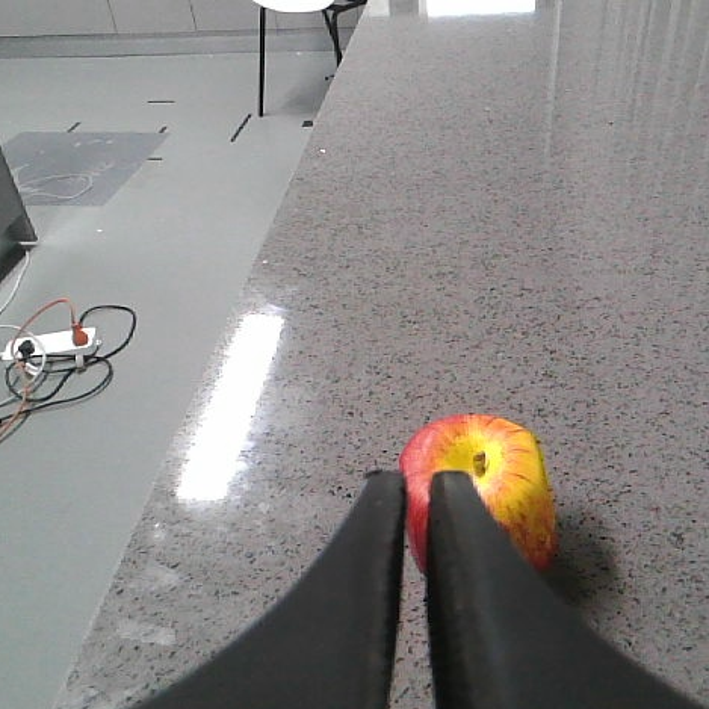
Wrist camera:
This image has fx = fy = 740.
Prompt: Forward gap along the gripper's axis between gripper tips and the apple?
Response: Approx. 0.173 m

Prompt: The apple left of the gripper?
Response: No

